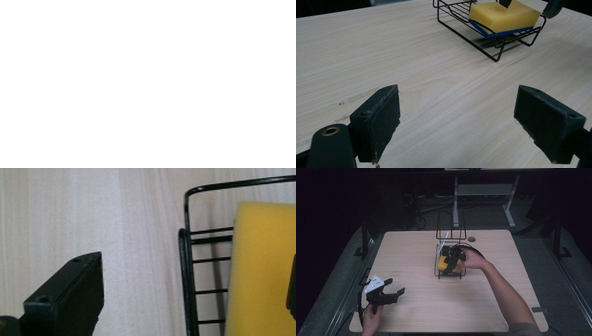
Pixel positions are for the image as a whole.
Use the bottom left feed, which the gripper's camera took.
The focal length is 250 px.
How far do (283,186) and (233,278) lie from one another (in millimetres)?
102

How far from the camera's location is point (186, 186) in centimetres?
19.2

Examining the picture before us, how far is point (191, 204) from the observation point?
0.19 m

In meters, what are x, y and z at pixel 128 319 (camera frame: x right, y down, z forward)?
(-0.014, 0.050, 0.192)

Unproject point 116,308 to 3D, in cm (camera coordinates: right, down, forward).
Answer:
(-2.4, 4.3, 19.5)

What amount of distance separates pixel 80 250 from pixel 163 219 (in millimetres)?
72

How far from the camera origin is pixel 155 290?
18.9 centimetres

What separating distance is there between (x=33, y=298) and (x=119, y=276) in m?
0.13

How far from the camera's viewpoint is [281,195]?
17.4 centimetres

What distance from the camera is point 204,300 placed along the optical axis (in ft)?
0.59

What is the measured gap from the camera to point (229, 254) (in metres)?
0.18

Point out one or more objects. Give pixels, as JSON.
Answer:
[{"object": "sponge", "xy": [286, 283]}]

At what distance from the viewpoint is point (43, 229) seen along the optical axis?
0.712 ft

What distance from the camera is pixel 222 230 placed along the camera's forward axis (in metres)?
0.18

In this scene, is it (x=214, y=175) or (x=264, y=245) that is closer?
(x=264, y=245)

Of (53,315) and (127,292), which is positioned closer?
(53,315)

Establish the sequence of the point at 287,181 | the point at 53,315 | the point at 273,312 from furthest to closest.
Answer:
the point at 287,181 > the point at 273,312 > the point at 53,315

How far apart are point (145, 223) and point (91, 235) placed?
0.04m
